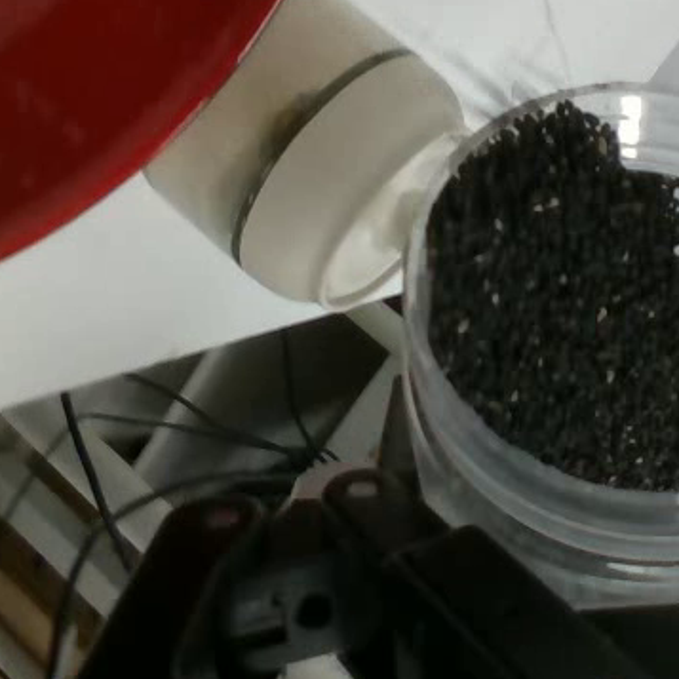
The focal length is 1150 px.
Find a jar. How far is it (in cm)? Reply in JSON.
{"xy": [305, 166], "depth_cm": 30.6}
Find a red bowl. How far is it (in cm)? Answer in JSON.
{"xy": [8, 65], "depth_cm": 23.6}
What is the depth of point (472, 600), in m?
0.11
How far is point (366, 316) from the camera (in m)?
1.21
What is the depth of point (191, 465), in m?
1.54
